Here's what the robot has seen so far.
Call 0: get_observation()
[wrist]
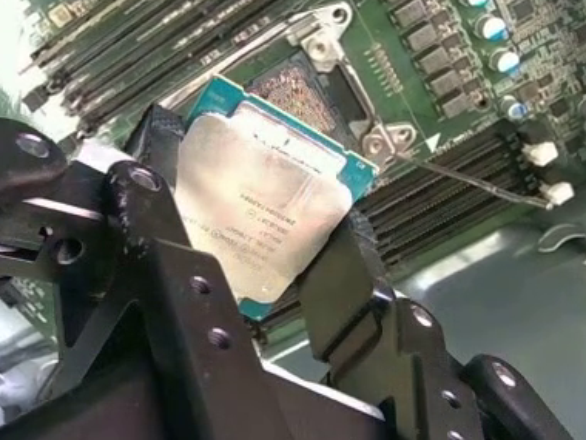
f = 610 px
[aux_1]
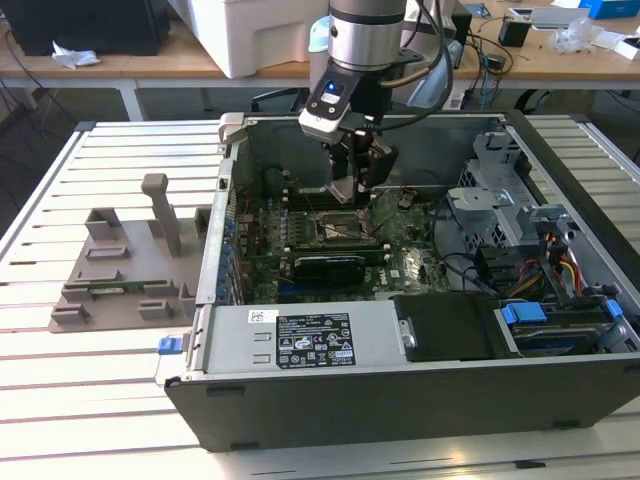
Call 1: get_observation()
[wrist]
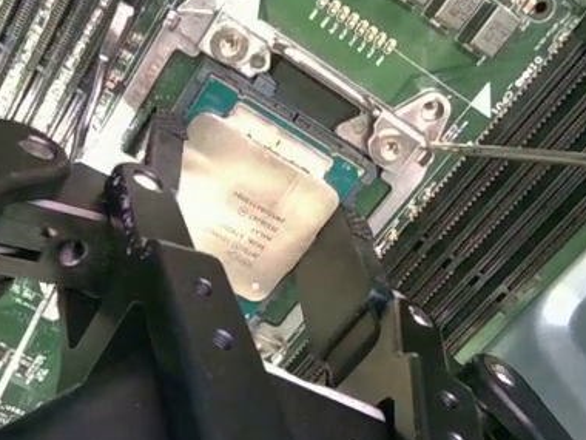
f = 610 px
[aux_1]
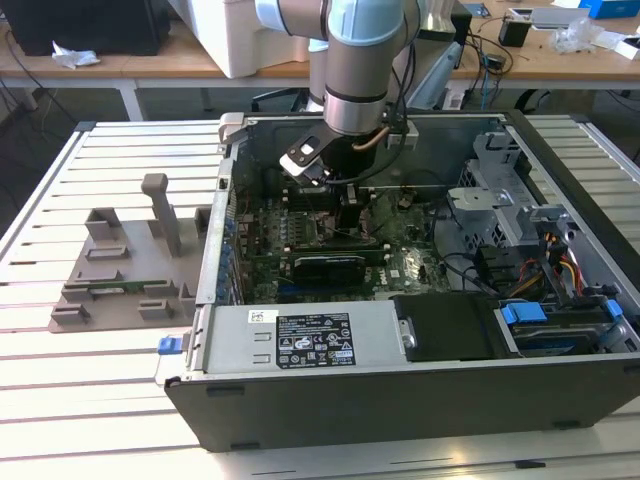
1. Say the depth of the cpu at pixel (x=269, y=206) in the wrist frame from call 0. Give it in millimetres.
146 mm.
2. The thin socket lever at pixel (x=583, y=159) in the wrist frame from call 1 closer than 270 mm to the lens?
Yep.
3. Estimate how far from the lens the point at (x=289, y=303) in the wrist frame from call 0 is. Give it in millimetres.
287 mm.
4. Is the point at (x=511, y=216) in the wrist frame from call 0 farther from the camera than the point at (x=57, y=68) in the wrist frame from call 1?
Yep.
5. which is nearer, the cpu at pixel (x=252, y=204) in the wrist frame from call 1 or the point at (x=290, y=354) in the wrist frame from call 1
The cpu at pixel (x=252, y=204) in the wrist frame from call 1.
